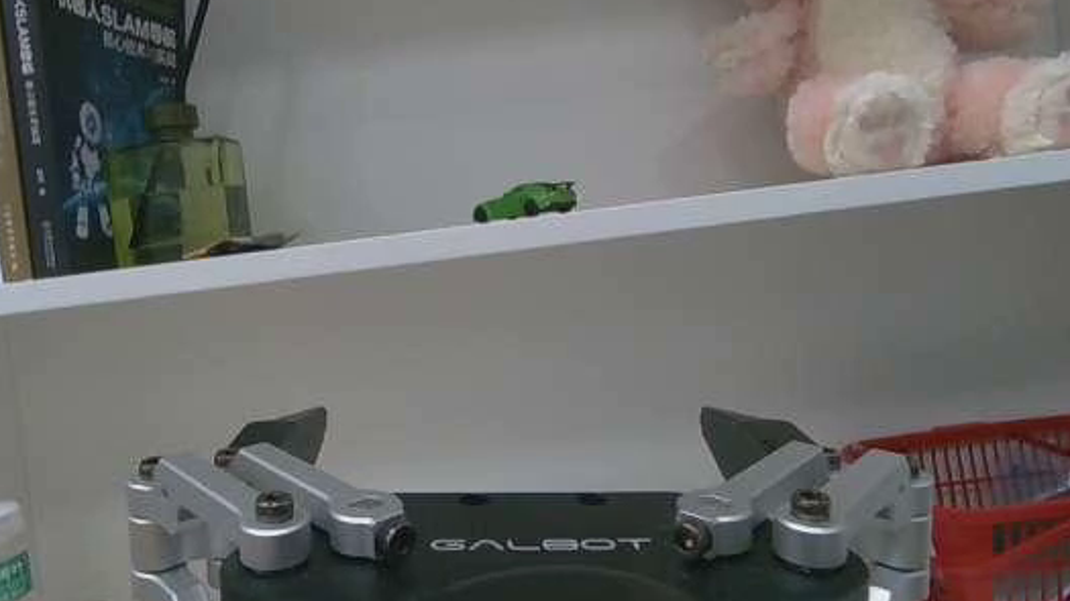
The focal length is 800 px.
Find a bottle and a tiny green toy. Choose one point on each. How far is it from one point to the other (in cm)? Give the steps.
Bottle: pixel (178, 192), depth ≈ 58.3 cm
Tiny green toy: pixel (532, 198), depth ≈ 55.4 cm
Gap across the image ≈ 25.6 cm
Depth gap = 58.3 − 55.4 = 2.9 cm
Total distance = √(gap across the image² + depth gap²) = √(25.6² + 2.9²) = 25.8 cm
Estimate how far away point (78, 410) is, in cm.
71.6
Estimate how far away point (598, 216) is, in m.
0.467
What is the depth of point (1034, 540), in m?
0.522
